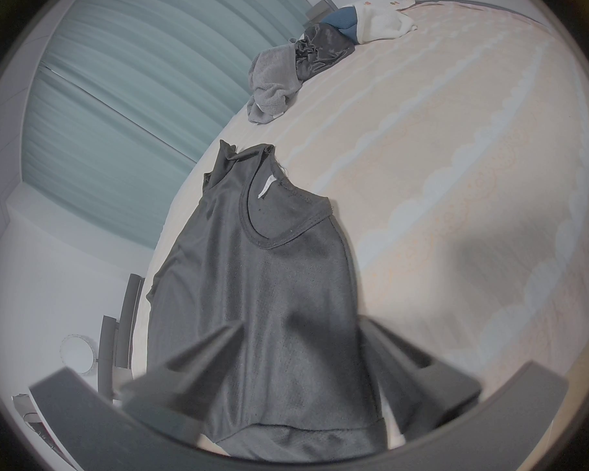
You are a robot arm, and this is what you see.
The surface at (370,345) has a depth from the camera of 3.0 inches.
In this image, the depth of the surface at (346,168) is roughly 5.2 inches.
In this image, the depth of the surface at (251,379) is roughly 4.1 inches.
